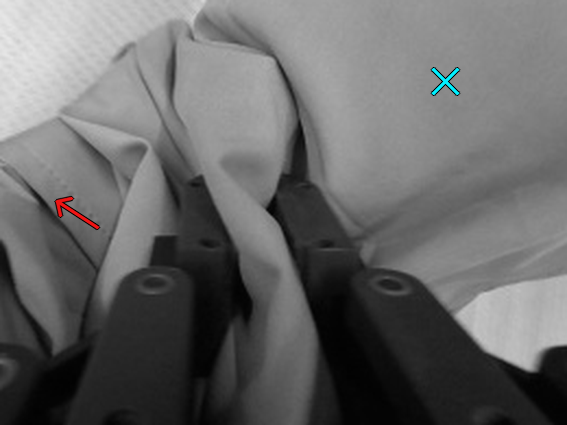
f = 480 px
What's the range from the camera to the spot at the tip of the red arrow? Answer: Roughly 92 millimeters
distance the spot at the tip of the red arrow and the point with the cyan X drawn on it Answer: Roughly 79 millimeters
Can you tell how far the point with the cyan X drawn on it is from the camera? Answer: Roughly 92 millimeters
